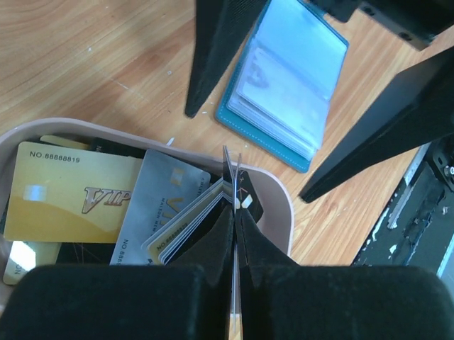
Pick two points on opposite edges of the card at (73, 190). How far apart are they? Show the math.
Actual size ~ 5.3 cm
Opposite edges: (66, 241), (80, 150)
Size in the image = sqrt((80 - 66)**2 + (241 - 150)**2) = 92 px
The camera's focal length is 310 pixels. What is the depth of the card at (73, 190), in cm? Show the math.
Distance from the camera = focal length * actual size / size in the image = 310 * 5.3 / 92 = 17.9 cm
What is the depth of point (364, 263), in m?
0.321
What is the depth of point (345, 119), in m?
0.324
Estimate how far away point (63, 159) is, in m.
0.175
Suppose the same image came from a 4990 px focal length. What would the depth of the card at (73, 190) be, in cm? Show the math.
Distance from the camera = focal length * actual size / size in the image = 4990 * 5.3 / 92 = 287.5 cm
